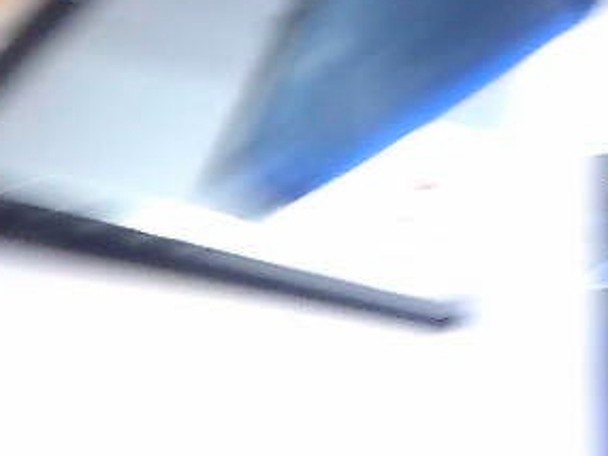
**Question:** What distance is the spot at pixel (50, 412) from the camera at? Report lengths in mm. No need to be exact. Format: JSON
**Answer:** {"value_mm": 362}

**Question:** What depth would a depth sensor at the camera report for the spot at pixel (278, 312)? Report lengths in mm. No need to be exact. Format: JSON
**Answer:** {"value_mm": 395}

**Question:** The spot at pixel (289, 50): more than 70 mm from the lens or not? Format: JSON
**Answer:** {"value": true}

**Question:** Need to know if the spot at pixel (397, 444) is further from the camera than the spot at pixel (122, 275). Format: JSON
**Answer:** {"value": false}

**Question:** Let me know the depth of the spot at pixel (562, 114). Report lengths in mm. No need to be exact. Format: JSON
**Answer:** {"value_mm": 491}

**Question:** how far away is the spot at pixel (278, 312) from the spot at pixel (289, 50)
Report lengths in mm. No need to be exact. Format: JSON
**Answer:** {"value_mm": 273}

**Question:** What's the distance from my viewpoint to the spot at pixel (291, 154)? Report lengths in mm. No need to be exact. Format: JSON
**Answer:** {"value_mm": 130}

